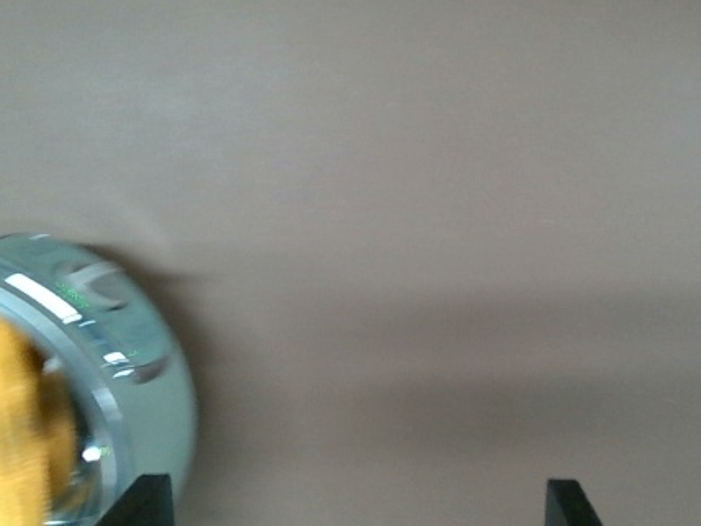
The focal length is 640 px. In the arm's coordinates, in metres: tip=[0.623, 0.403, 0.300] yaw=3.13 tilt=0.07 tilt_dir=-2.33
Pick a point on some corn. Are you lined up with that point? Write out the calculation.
Corn: pixel (7, 453)
Spot straight below the gripper: (369, 317)
Offset right in the image ≈ -0.212 m
Offset up in the image ≈ -0.061 m
Image right, in the arm's axes = (cos(yaw), sin(yaw)) = (cos(3.13), sin(3.13)) = (-1.000, 0.012)
Image up, in the arm's axes = (-sin(yaw), cos(yaw)) = (-0.012, -1.000)
Move = offset right × image right + offset up × image up = -0.212 × (-1.000, 0.012) + (-0.061) × (-0.012, -1.000) = (0.213, 0.058) m
Target = tip + move = (0.623, 0.403) + (0.213, 0.058) = (0.836, 0.461) m
Distance to move = √(0.213² + 0.058²) = 0.221 m
Lined up (within 0.02 m)? 0.221 ≥ 0.02, so no
